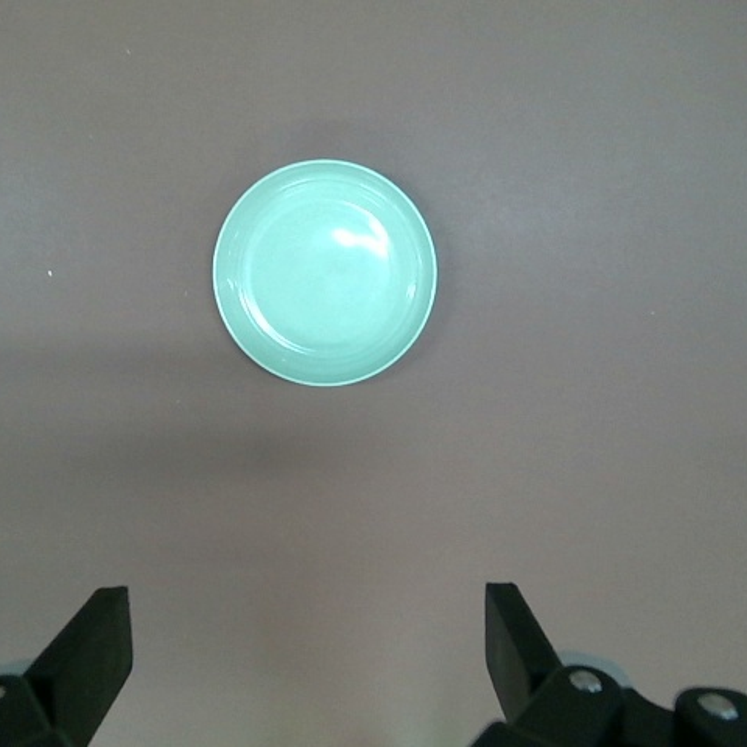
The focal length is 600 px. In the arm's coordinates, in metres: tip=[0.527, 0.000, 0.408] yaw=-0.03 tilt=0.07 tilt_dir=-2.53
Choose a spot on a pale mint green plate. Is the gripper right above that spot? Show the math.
Pale mint green plate: at (324, 263)
Where the gripper would land: (355, 373)
Gap right in the image ~ -0.028 m
Gap up in the image ~ 0.099 m
Image right, in the arm's axes = (cos(yaw), sin(yaw)) = (cos(-0.03), sin(-0.03)) = (1.000, -0.030)
Image up, in the arm's axes = (-sin(yaw), cos(yaw)) = (0.030, 1.000)
Move = gap right * image right + gap up * image up = -0.028 * (1.000, -0.030) + 0.099 * (0.030, 1.000) = (-0.025, 0.100) m
Target = tip + move = (0.527, 0.000) + (-0.025, 0.100) = (0.502, 0.100) m
Distance to move = sqrt((-0.025)**2 + 0.100**2) = 0.103 m
Lined up (within 0.02 m)? 0.103 >= 0.02, so no
